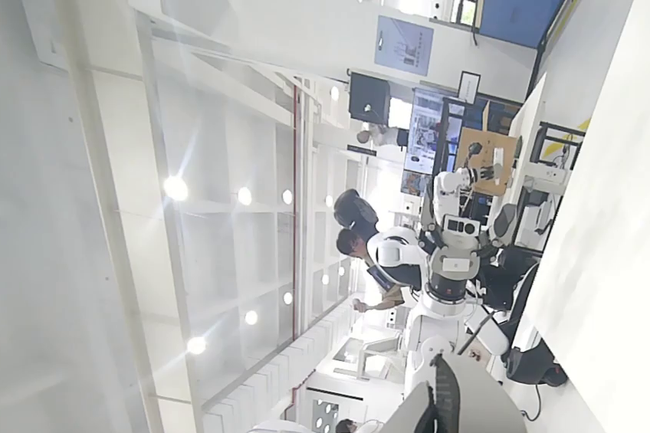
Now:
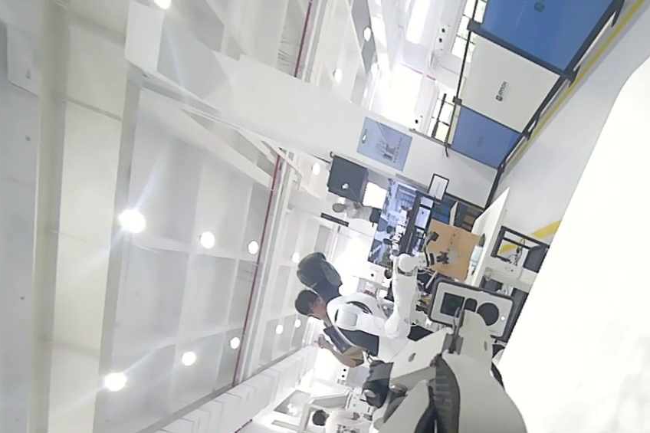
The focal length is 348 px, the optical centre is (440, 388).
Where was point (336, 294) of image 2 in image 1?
[374, 232]
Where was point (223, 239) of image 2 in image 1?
[258, 193]
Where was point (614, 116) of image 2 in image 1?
out of view
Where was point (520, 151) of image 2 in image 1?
[563, 18]
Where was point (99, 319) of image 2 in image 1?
[171, 288]
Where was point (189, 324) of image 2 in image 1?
[246, 284]
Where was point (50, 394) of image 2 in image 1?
[150, 360]
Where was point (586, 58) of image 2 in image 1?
out of view
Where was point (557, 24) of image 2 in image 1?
out of view
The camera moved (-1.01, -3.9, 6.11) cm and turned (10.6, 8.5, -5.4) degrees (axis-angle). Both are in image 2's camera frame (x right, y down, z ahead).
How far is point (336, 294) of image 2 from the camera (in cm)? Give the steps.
Same point in image 1: (374, 232)
Lens distortion: small
Without the rotation = (374, 232) rotated by (-10.6, -8.5, 5.4) degrees = (337, 293)
Shift in x = 337 − 336 = 1 px, too small to triangulate
Depth by eye ≈ 196.0 cm
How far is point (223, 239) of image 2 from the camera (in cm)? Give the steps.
Same point in image 1: (258, 193)
Lens distortion: small
Without the rotation = (258, 193) rotated by (-10.6, -8.5, 5.4) degrees = (224, 240)
Shift in x = 224 − 223 = 1 px, too small to triangulate
Depth by eye ≈ 448.6 cm
